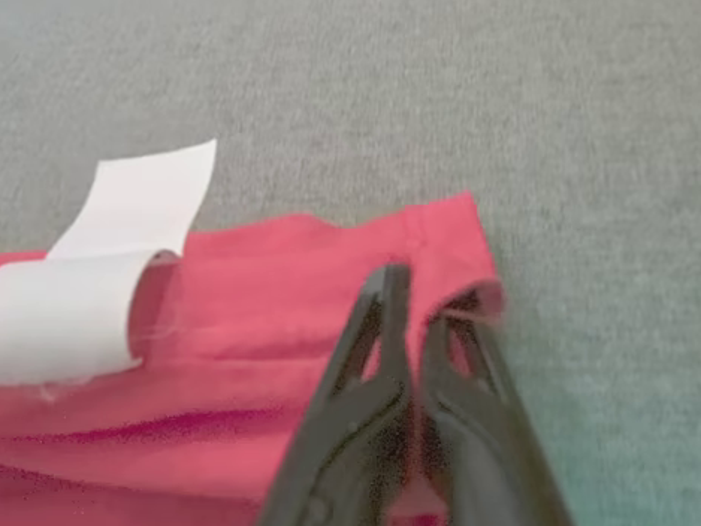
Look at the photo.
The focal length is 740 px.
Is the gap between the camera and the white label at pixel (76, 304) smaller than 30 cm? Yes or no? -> Yes.
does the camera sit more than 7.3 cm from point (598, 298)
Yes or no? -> Yes.
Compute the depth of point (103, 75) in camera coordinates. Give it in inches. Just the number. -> 9.8
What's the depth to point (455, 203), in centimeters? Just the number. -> 16.4
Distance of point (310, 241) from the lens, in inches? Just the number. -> 6.6
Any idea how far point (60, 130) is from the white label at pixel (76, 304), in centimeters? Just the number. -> 10.9
